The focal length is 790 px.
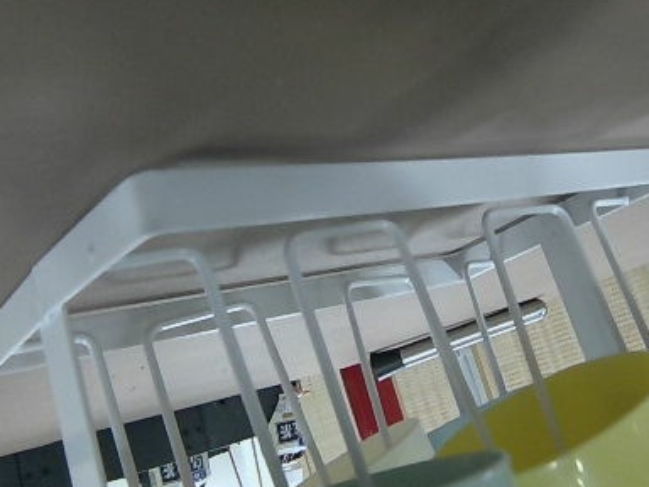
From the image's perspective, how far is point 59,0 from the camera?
10.5 centimetres

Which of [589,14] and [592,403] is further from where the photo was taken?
[592,403]

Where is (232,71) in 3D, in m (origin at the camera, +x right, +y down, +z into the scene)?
(-0.016, -0.030, 0.138)

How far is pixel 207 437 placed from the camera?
84.0cm

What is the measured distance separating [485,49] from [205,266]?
87mm

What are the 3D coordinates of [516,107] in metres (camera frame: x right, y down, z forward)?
(0.050, -0.035, 0.200)

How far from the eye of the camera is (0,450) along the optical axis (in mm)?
650

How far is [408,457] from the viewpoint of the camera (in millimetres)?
277

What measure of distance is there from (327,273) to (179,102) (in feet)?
0.673

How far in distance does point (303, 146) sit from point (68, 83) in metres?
0.067

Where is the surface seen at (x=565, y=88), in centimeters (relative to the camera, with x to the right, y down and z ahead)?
(6.2, -4.0, 19.7)

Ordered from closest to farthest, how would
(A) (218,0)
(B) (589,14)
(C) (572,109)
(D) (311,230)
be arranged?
(A) (218,0) < (B) (589,14) < (C) (572,109) < (D) (311,230)

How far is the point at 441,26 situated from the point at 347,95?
0.090 feet

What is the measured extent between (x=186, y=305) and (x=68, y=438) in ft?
0.333

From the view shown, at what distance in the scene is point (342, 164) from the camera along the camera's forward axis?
20.1cm

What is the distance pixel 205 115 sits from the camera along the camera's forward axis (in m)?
0.153

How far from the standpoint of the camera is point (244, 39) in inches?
5.03

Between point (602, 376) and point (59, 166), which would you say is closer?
point (59, 166)

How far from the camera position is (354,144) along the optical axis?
0.630 feet

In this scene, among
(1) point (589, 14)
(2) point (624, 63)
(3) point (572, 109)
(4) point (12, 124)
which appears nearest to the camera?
(4) point (12, 124)

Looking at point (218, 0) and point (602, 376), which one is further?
point (602, 376)

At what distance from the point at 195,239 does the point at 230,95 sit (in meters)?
0.070

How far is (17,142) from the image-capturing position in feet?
0.465
